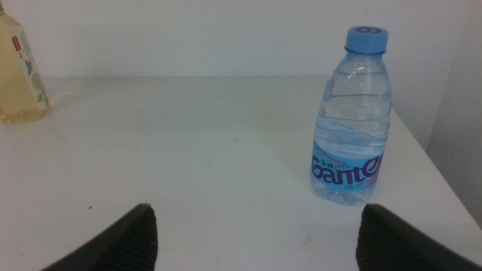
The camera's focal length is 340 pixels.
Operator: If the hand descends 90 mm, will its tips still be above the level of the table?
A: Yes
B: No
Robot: A
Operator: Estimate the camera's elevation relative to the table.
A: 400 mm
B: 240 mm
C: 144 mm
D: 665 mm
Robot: B
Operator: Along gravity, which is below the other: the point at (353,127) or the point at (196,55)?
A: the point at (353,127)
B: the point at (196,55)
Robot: B
